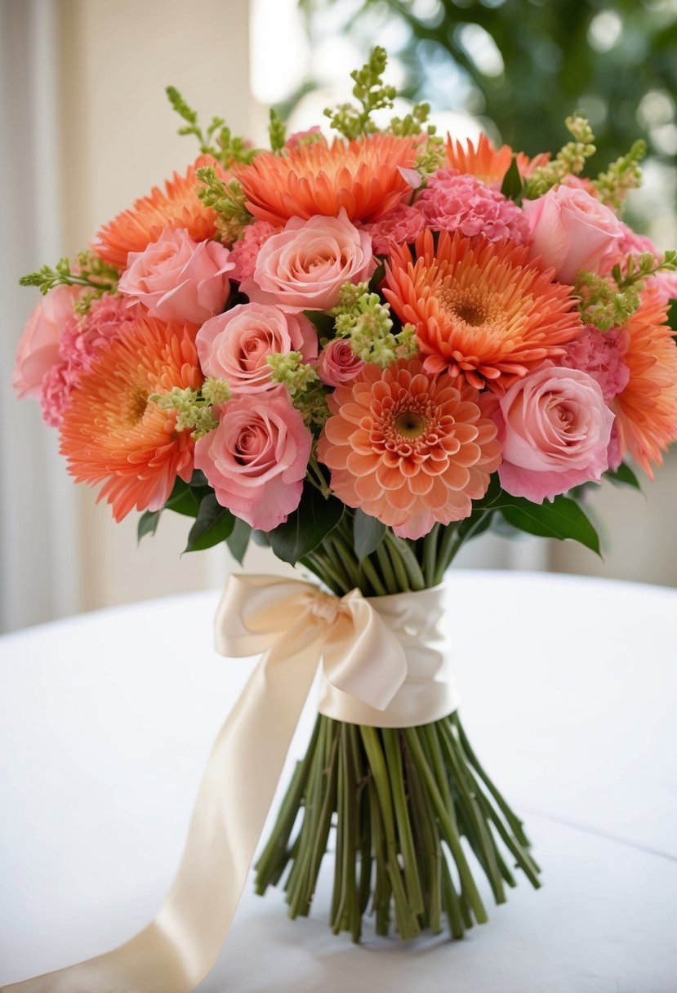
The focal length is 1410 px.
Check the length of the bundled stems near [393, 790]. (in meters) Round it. 0.20 m.
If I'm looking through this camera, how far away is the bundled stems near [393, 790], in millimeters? 685 mm.
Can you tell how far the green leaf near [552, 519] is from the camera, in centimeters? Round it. 66 cm.
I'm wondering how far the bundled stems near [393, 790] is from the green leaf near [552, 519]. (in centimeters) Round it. 15 cm.
